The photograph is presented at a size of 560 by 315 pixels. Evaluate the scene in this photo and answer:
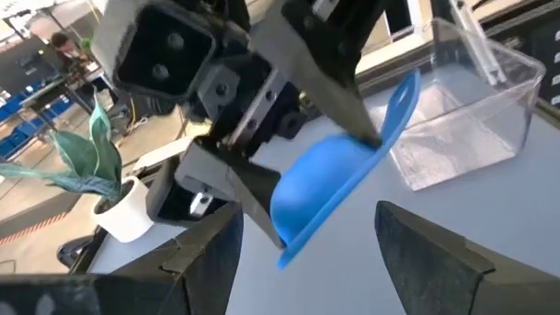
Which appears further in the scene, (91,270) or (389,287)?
(91,270)

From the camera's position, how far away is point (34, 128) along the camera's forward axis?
3852mm

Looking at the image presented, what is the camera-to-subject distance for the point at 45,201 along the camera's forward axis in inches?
137.47

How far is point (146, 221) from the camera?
52.7 centimetres

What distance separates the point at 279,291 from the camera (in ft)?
1.053

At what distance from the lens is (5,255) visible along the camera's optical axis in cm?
282.9

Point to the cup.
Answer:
[331, 191]

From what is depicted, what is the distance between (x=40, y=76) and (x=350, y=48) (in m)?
4.703

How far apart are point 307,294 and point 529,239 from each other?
0.207 m

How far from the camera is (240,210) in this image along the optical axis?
0.100m

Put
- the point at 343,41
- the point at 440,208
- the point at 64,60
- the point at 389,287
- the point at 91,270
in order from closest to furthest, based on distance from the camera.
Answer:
the point at 343,41 < the point at 389,287 < the point at 440,208 < the point at 91,270 < the point at 64,60

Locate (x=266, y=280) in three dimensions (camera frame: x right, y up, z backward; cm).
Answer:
(-1.6, -14.2, -34.0)

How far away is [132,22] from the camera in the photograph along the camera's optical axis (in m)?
0.136

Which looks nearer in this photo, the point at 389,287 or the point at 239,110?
the point at 239,110

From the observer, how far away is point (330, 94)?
11.2cm

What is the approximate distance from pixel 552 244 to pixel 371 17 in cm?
24.3

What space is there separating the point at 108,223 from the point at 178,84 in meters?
0.443

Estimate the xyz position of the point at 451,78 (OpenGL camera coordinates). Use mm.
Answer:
(251, 116, -433)
